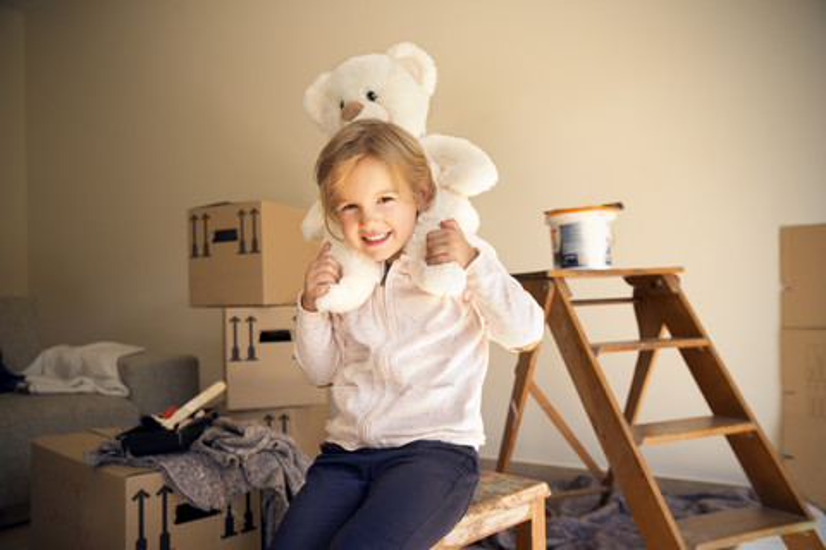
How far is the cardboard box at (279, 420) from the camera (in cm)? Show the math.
Endpoints: (226, 412), (314, 457)
Real span ≈ 31.4 cm
Span in the image = √((314 - 226)² + (457 - 412)²) = 99 px
Focal length ≈ 600 px
Distance from the camera = focal length · real span / span in the image = 600 · 31.4 / 99 = 190.3 cm
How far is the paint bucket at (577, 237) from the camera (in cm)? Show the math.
Endpoints: (544, 215), (617, 215)
Real span ≈ 17.9 cm
Span in the image = 617 - 544 = 73 px
Distance from the camera = focal length · real span / span in the image = 600 · 17.9 / 73 = 147.1 cm
